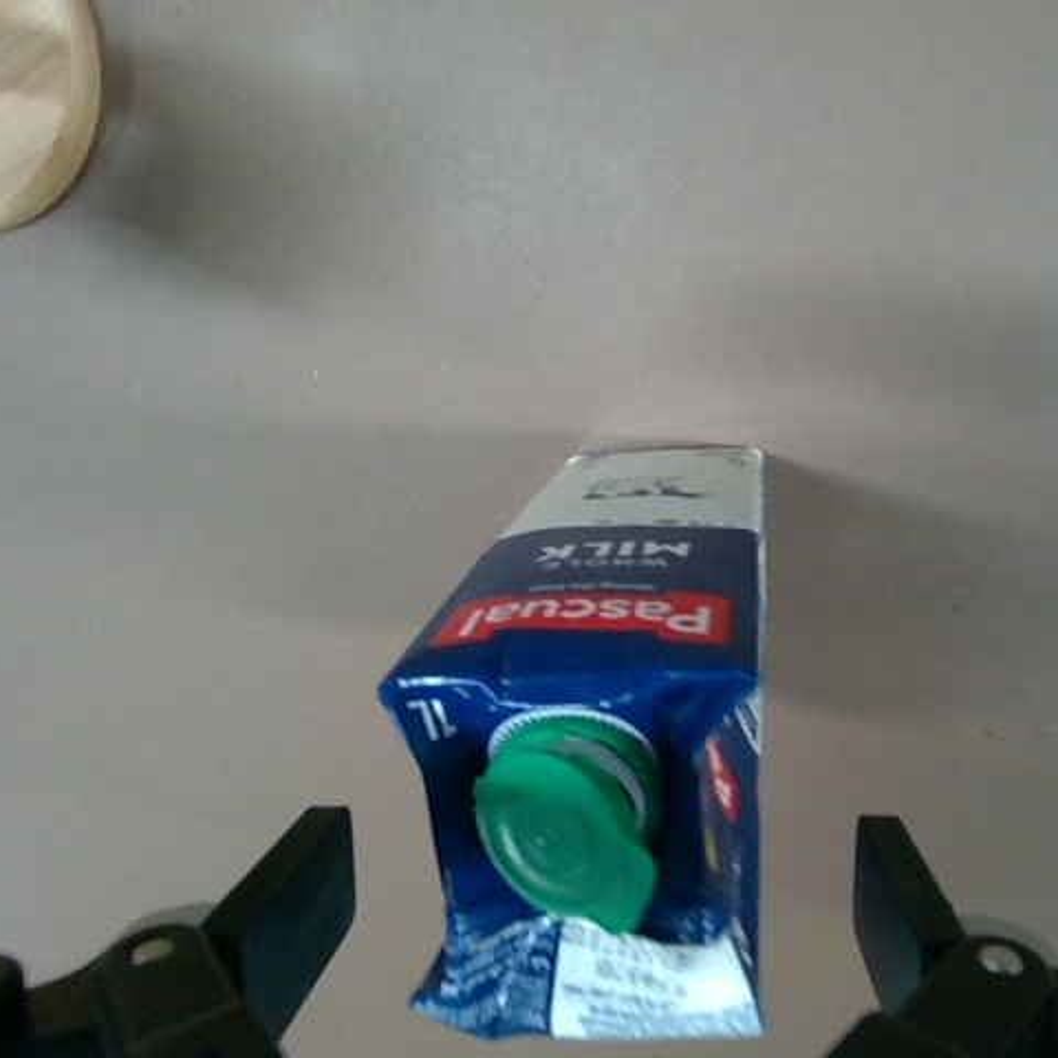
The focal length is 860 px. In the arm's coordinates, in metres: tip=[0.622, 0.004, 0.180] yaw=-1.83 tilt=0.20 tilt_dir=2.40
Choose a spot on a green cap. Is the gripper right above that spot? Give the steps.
Green cap: pixel (567, 792)
Where the gripper would land: (605, 861)
Offset right in the picture ≈ -0.001 m
Offset up in the picture ≈ 0.029 m
Picture right, in the arm's axes = (cos(yaw), sin(yaw)) = (cos(-1.83), sin(-1.83)) = (-0.256, -0.967)
Picture up, in the arm's axes = (-sin(yaw), cos(yaw)) = (0.967, -0.256)
Move = offset right · picture right + offset up · picture up = -0.001 · (-0.256, -0.967) + 0.029 · (0.967, -0.256) = (0.028, -0.006) m
Target = tip + move = (0.622, 0.004) + (0.028, -0.006) = (0.650, -0.002) m
Length of the move = √(0.028² + (-0.006)²) = 0.029 m
Lined up (within 0.02 m)? 0.029 ≥ 0.02, so no
